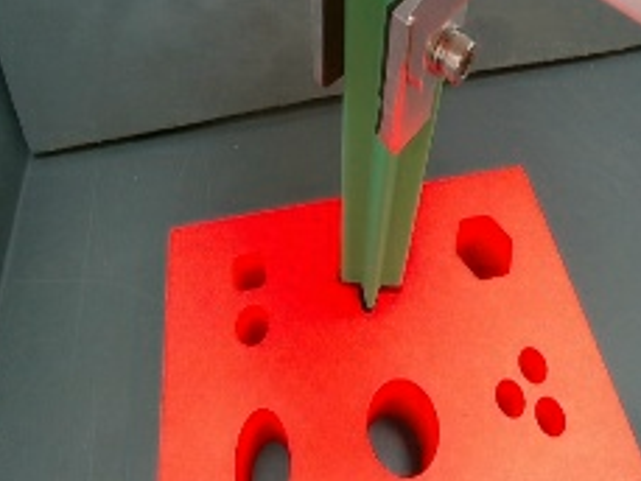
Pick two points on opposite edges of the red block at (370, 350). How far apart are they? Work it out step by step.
Real size ≈ 23.1 cm
Endpoints: (166, 350), (597, 350)
Size in the image = 597 - 166 = 431 px
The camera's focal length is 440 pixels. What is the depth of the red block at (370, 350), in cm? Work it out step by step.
Depth = focal length * real size / size in the image = 440 * 23.1 / 431 = 23.6 cm
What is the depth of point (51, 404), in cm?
26.5
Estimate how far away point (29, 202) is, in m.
0.333
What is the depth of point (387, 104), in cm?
13.8
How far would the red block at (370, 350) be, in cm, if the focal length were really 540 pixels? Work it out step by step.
Depth = focal length * real size / size in the image = 540 * 23.1 / 431 = 28.9 cm
